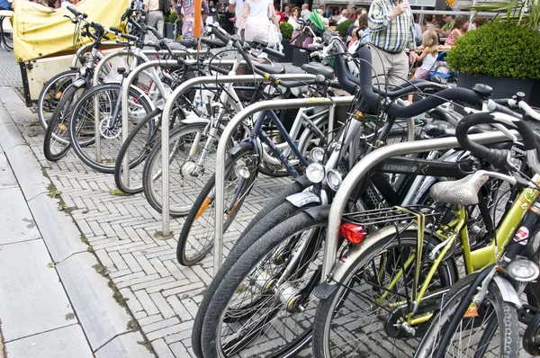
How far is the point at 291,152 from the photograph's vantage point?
401 cm

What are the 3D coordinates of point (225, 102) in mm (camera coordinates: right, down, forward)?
(-345, -589, 4035)

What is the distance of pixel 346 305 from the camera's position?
10.6 feet

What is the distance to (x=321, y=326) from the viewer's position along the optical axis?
2.26 m

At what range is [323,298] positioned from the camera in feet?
7.09

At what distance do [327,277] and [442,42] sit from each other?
11.5m

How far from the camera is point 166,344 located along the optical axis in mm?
2869

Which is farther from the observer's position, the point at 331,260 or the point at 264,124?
the point at 264,124

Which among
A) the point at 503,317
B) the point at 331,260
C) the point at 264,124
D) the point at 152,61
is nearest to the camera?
the point at 503,317

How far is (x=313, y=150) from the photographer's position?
9.47 feet

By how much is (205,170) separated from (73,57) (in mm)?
3236

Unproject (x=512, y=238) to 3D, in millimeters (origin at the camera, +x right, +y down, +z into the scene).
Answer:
(991, 245, 2131)

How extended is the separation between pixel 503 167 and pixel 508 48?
4071 mm

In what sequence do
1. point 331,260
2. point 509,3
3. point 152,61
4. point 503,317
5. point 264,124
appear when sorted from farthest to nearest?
point 509,3 > point 152,61 > point 264,124 > point 331,260 > point 503,317

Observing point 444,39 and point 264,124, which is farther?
point 444,39

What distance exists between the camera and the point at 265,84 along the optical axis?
4.47 metres

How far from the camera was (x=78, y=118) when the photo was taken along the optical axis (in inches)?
210

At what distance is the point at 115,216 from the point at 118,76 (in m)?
1.95

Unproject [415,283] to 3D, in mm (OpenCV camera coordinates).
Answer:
(656, 473, 2352)

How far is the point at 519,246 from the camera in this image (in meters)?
2.09

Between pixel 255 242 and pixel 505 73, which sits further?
pixel 505 73

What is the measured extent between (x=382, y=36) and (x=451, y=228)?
4295mm

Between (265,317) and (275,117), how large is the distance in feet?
4.45
